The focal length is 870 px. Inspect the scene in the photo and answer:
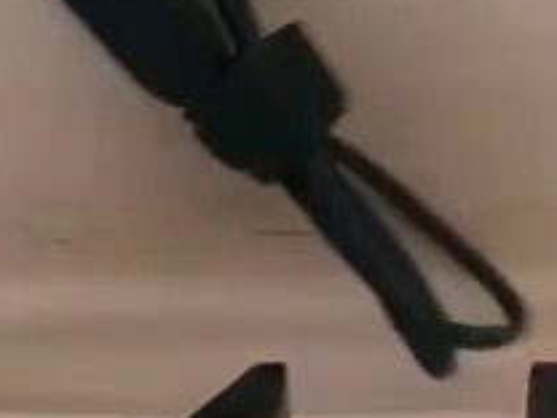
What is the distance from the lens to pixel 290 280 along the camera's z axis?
0.15 metres

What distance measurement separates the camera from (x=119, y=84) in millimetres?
146

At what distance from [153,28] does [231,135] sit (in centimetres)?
1.9

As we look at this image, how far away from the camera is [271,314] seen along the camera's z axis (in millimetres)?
154

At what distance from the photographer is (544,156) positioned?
14.9cm

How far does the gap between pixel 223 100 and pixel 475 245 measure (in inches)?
2.12

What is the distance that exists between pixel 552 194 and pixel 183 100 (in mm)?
67

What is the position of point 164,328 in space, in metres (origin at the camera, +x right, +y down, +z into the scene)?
(-0.020, 0.021, 0.155)

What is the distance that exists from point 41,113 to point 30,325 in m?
0.04

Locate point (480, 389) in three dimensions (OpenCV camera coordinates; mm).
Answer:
(38, 34, 158)

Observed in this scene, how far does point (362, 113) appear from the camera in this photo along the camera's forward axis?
147 millimetres

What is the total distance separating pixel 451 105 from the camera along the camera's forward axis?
14.7 cm

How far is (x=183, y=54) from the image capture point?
0.13 meters

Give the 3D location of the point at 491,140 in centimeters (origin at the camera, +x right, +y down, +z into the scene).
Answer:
(3.7, -1.2, 14.8)

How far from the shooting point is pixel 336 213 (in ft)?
0.43

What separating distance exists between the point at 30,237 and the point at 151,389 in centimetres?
3.4

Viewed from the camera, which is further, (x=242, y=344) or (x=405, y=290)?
(x=242, y=344)

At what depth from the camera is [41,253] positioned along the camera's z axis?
151mm

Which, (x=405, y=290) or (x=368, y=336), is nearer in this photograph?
(x=405, y=290)
